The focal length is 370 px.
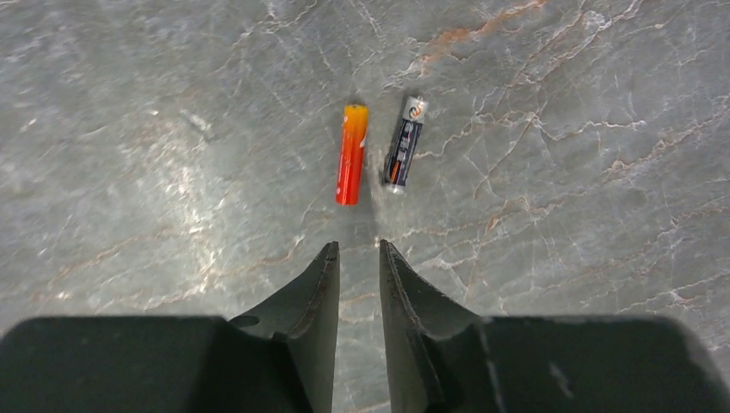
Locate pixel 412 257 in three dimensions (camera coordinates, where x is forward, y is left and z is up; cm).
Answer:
(18.6, -2.5, -2.5)

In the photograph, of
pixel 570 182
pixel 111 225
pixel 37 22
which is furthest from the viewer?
pixel 570 182

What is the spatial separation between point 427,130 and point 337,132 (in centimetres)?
4.0

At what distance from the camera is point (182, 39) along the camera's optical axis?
14.5 cm

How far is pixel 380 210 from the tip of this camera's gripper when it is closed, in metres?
0.033

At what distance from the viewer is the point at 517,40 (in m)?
0.161

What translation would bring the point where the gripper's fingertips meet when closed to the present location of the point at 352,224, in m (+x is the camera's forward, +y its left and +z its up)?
(0.028, 0.004, 0.009)

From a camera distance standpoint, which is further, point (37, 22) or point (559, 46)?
point (559, 46)

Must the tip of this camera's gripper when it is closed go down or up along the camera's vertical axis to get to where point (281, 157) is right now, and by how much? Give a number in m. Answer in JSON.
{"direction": "up", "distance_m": 0.039}

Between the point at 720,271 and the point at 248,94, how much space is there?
0.900 feet

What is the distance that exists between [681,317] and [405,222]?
18.4 cm

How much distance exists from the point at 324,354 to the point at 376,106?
10.9 cm

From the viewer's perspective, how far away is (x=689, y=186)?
0.194 m

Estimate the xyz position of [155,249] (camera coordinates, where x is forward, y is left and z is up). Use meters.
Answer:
(0.169, 0.095, -0.019)

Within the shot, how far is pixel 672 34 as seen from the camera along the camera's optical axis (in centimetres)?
16.9

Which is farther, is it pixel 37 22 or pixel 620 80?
pixel 620 80

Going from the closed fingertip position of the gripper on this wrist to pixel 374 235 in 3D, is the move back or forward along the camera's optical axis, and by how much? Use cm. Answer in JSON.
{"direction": "forward", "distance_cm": 3.1}

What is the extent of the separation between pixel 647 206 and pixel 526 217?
0.068 meters

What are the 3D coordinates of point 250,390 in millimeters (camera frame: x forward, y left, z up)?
(44, 13, -22)

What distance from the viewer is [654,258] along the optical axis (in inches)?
8.07

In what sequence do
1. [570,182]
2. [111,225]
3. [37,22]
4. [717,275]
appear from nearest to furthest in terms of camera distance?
[37,22], [111,225], [570,182], [717,275]

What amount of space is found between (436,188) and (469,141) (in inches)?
1.04

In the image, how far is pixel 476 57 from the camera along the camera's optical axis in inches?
6.34

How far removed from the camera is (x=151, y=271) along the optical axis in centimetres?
17.2

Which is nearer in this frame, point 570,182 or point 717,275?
point 570,182

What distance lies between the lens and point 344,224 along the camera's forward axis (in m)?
0.176

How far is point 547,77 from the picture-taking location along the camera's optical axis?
16.7cm
